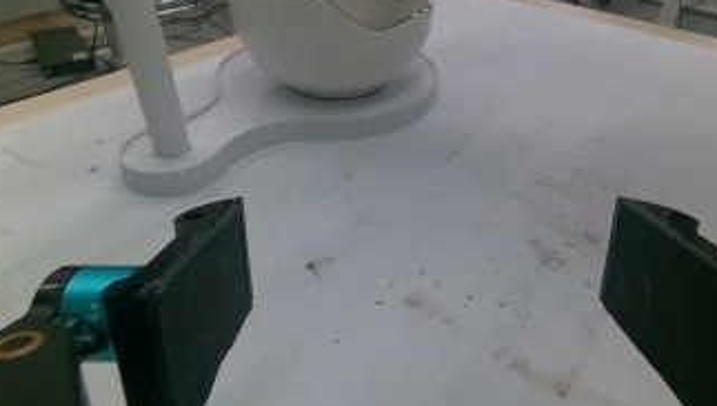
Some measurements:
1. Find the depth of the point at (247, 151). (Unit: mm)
About 305 millimetres from the camera.
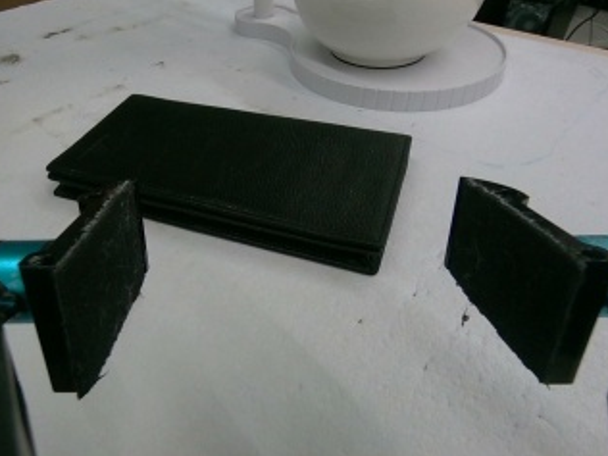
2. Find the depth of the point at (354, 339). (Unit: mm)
About 165 millimetres from the camera.
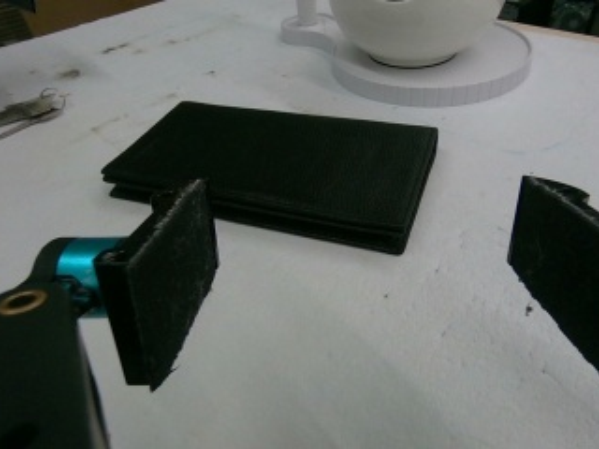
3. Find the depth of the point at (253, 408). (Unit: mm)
About 150 millimetres from the camera.
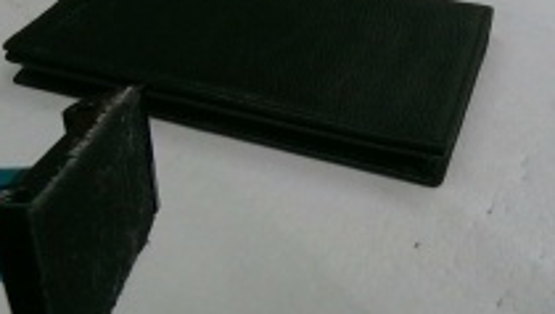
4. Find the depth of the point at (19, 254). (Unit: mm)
About 74 millimetres from the camera.
